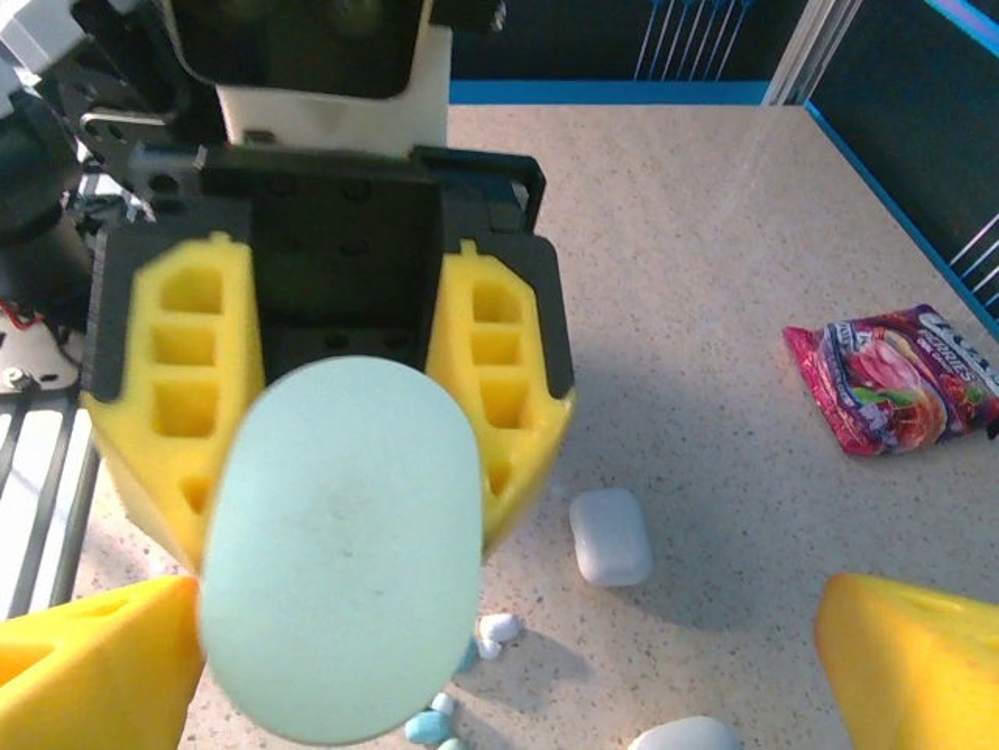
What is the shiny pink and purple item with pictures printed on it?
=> It is a small, colourful printed packet.
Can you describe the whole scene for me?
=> A black gripper with yellow fingers holds a smooth, pale green oval object above a speckled, light-coloured surface. A few small white and pale blue pieces and a rounded white block lie on the surface, with a shiny pink and purple packet off to the right. Dark panels with blue edging stand behind, and two more yellow fingertips show at the bottom corners.
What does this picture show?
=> It shows a robot gripper with yellow fingers holding a pale oval object over a speckled tabletop with a few small items on it.
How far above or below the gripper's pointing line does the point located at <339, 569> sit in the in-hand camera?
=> up by 11mm
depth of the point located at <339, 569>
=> ~85mm
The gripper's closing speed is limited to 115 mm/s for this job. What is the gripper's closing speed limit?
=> 115 mm/s
